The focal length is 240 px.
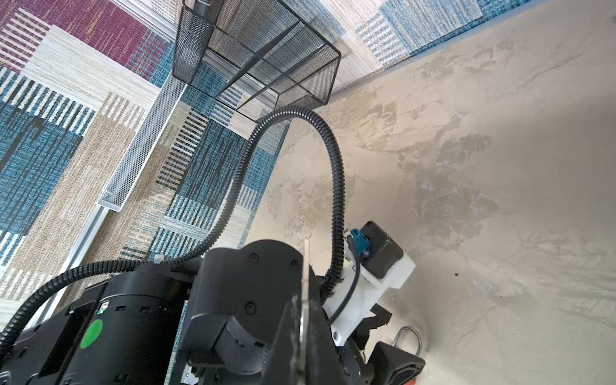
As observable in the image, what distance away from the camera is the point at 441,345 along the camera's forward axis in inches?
10.37

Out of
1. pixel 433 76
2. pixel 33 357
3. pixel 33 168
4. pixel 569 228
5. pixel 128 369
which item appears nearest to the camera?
pixel 128 369

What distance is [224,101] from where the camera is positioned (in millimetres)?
804

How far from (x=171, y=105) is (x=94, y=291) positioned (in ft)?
1.968

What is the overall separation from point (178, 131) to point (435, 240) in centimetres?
74.4

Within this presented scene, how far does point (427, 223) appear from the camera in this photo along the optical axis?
1.060 feet

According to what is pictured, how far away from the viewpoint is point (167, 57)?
0.704 m

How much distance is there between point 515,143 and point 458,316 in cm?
19.1

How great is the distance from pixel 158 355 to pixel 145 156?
0.632 meters

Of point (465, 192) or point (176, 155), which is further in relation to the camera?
point (176, 155)

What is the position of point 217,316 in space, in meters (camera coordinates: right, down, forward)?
(-0.045, 0.056, 0.119)

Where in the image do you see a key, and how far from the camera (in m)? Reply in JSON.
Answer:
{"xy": [305, 267], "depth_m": 0.112}

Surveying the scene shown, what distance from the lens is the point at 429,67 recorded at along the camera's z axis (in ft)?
1.383

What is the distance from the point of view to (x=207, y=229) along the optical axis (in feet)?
2.597

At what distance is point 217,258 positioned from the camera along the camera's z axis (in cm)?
13.6

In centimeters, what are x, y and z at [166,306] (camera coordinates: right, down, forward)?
(-10.4, 7.8, 17.6)

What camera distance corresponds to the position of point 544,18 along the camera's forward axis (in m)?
0.298

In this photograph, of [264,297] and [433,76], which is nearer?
[264,297]
